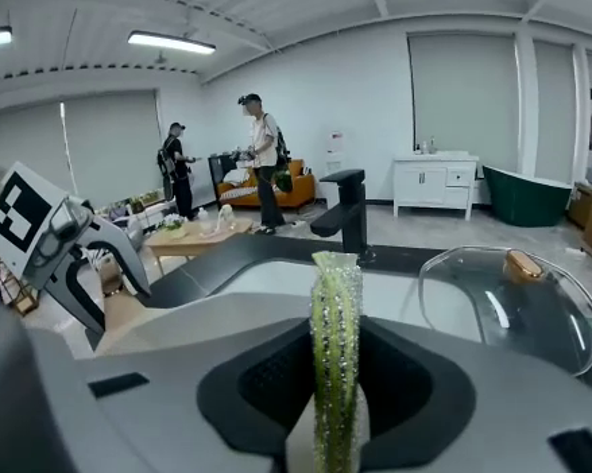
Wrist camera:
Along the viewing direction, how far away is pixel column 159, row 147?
I'd estimate 11.9 feet.
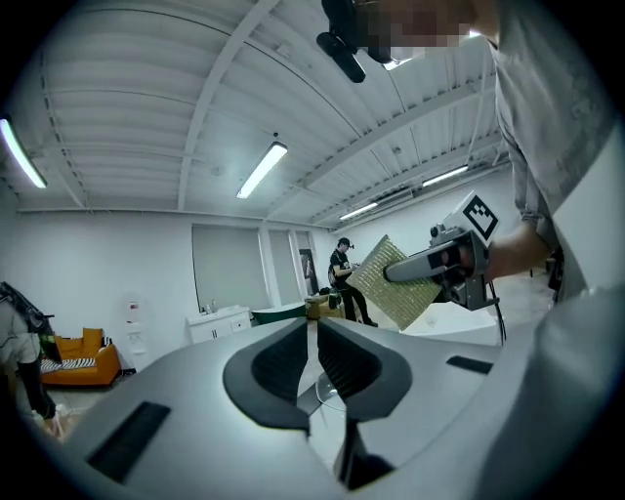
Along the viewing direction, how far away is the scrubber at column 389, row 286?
I'd estimate 0.6 feet.
